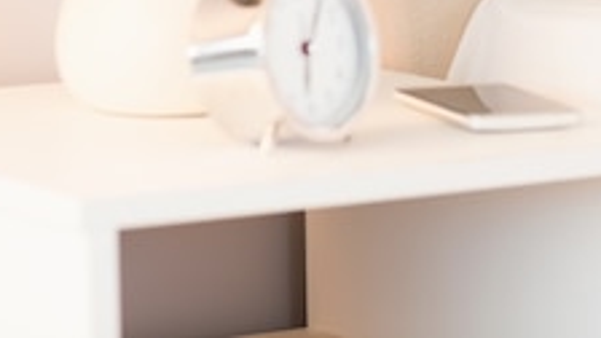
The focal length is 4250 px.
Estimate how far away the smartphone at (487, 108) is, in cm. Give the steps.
Edge pixels: (415, 107), (573, 108)
Physical span parallel to the image plane ≈ 10.5 cm
Span in the image = √((573 − 415)² + (108 − 107)²) = 158 px
Depth = focal length × physical span ÷ span in the image = 4250 × 10.5 ÷ 158 = 282.4 cm
